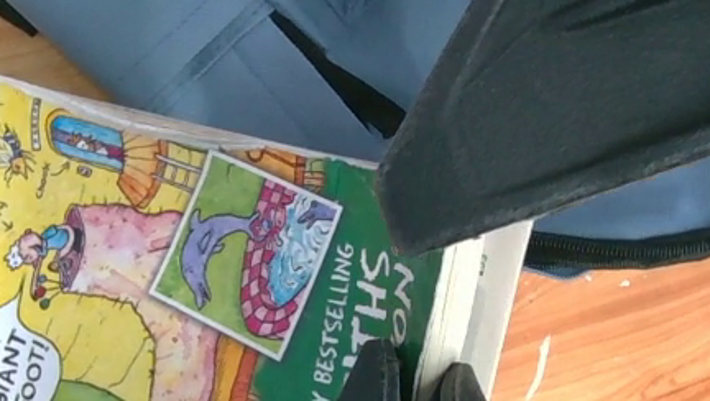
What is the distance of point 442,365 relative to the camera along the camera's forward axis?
0.408ft

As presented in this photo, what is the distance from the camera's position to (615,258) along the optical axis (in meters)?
0.240

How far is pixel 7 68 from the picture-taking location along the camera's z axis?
25.6 centimetres

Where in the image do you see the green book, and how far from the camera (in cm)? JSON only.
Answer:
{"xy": [53, 291], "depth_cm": 19.2}

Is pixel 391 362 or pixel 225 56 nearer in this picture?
pixel 391 362

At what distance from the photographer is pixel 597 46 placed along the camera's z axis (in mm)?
95

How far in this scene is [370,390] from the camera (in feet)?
0.363

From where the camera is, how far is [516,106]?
0.310 feet

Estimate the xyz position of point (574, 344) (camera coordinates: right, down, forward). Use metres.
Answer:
(0.112, 0.073, 0.348)

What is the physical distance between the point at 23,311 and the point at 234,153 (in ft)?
0.235

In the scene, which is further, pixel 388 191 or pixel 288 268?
pixel 288 268

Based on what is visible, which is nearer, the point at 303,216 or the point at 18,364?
the point at 303,216

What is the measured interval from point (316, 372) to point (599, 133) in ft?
0.297

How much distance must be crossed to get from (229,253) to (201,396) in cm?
3.5

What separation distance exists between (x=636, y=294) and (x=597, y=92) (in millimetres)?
307

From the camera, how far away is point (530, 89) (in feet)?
0.311

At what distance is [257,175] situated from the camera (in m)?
0.176

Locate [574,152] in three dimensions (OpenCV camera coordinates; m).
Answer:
(0.029, -0.006, 0.093)
